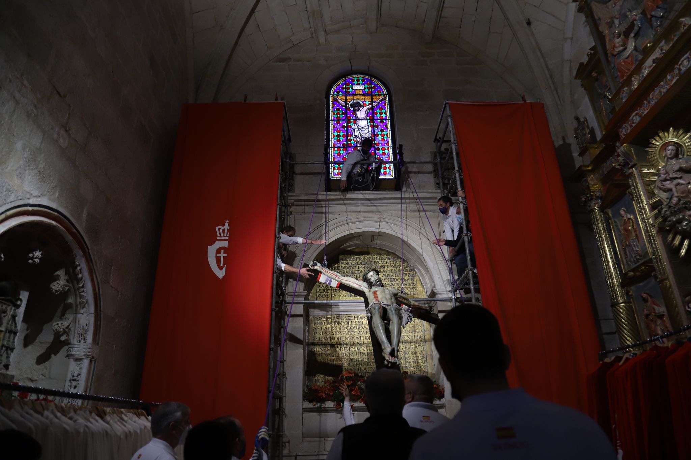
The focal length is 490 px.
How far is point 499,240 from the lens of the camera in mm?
6414

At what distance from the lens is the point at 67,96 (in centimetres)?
452

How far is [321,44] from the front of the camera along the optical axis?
9.70m

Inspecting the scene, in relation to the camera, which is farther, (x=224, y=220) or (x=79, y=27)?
(x=224, y=220)

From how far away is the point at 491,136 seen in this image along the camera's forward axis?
23.8 ft

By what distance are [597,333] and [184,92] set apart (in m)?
7.09

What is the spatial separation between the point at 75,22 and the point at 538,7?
24.2 feet

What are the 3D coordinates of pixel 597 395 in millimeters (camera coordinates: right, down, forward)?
(2571, 1690, 5012)

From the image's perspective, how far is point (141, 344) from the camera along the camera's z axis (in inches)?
239

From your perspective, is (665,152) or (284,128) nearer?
(665,152)

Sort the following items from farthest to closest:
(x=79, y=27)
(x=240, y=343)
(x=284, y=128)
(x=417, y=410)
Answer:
(x=284, y=128)
(x=240, y=343)
(x=79, y=27)
(x=417, y=410)

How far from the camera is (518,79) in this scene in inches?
362

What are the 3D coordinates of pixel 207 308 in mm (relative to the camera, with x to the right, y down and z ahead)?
(-1663, 947, 5934)

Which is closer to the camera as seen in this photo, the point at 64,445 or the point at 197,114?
the point at 64,445

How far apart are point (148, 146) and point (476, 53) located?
6.42 meters

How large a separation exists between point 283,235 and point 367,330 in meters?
2.04

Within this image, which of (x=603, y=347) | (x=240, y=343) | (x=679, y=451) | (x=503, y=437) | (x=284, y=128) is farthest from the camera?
(x=284, y=128)

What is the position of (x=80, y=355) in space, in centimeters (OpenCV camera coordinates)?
(-253, 120, 470)

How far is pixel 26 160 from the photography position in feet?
12.9

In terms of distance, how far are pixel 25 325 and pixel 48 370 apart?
0.47 m

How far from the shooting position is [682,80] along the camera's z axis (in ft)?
17.2

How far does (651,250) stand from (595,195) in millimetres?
1637

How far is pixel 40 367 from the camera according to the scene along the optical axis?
4555 mm
